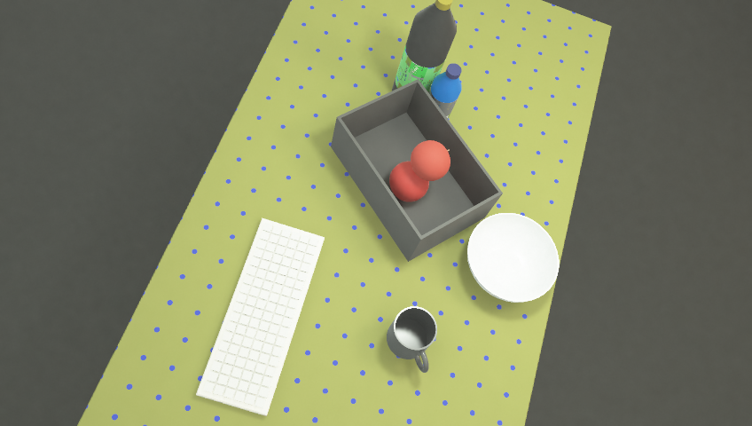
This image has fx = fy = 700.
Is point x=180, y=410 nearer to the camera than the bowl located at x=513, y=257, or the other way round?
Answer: point x=180, y=410
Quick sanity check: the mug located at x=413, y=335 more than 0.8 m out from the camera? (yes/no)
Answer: Yes.
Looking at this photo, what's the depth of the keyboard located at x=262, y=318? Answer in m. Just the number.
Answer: 1.30
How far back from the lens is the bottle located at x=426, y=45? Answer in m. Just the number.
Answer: 1.36
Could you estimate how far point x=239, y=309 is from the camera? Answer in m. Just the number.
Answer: 1.30
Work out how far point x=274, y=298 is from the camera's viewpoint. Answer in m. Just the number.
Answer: 1.31
